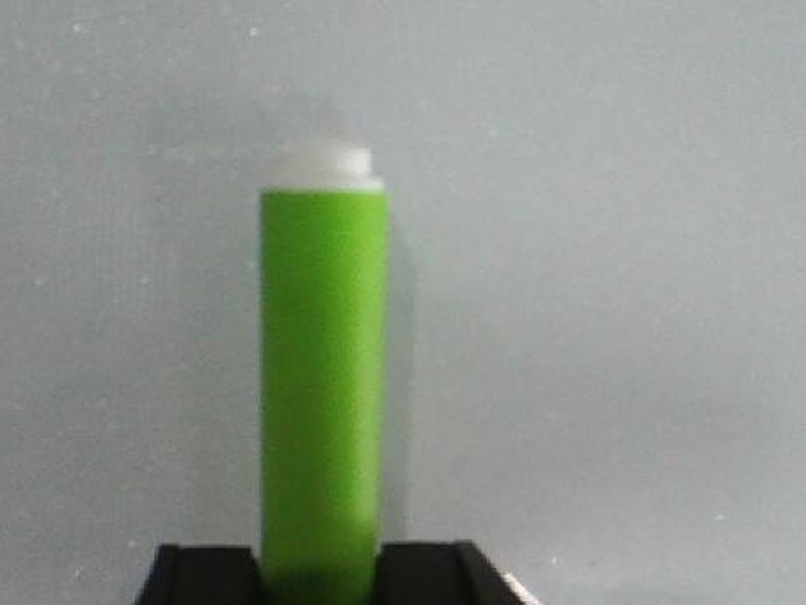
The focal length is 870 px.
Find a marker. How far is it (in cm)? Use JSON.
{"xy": [322, 197], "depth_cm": 9.4}
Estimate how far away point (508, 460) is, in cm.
13.4
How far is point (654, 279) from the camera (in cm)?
12.8
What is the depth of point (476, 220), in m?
0.13
